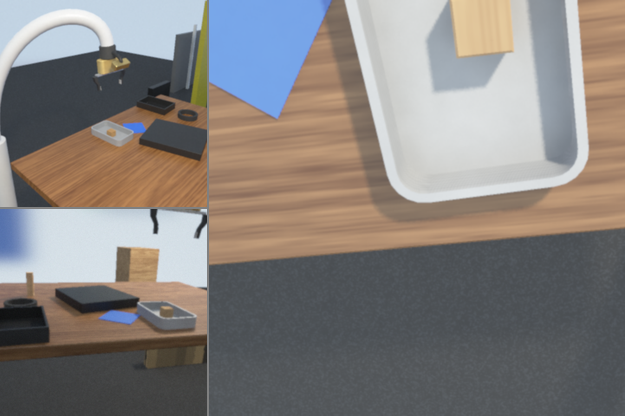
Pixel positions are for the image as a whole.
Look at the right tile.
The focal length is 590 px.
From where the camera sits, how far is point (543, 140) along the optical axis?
1.093 feet

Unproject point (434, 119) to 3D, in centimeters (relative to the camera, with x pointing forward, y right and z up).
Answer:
(33.6, 1.0, 5.0)

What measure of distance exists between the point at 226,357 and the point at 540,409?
81.9 cm

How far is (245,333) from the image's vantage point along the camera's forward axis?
1.517 metres

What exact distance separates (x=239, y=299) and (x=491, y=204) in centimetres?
122.9

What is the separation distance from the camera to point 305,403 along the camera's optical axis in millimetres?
1606

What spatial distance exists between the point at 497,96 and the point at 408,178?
6.8 cm

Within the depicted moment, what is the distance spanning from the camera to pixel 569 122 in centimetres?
32.7

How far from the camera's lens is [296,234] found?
1.264ft

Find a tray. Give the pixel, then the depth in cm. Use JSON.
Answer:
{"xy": [473, 100], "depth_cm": 32.8}

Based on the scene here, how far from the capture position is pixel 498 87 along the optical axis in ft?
1.060

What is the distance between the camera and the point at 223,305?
4.868 feet

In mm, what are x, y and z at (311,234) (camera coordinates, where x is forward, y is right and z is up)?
(384, -67, -17)

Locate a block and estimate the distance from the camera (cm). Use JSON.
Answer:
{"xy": [481, 27], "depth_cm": 28.2}

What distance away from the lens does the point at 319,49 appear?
32.9 centimetres

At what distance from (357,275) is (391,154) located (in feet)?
3.605
